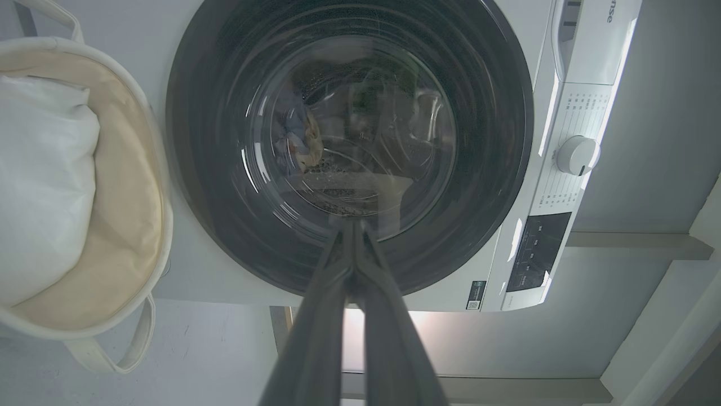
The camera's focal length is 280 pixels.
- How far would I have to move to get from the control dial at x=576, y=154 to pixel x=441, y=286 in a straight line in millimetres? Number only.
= 304
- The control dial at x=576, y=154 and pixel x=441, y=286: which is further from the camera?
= pixel x=441, y=286
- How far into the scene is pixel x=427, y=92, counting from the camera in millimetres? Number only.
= 392
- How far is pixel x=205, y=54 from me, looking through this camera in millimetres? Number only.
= 336
